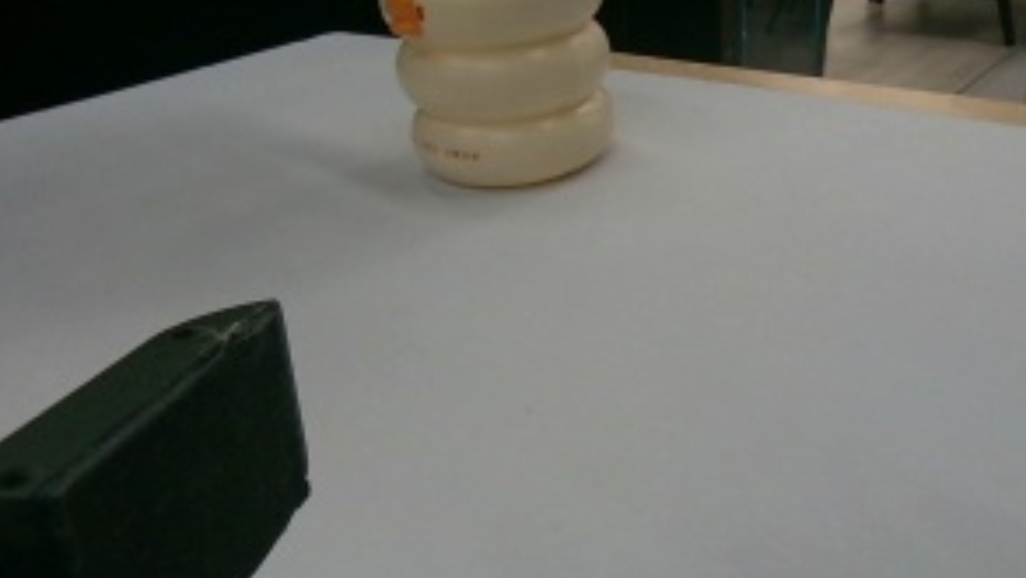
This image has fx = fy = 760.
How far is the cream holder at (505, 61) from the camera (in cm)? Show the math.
Real size ≈ 9.7 cm
Edges: (397, 68), (607, 56)
Size in the image = sqrt((607 - 397)^2 + (68 - 56)^2) = 210 px
Depth = focal length * real size / size in the image = 760 * 9.7 / 210 = 35.1 cm
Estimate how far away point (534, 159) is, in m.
0.358
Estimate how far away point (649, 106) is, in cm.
46.2
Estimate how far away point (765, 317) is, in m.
0.263
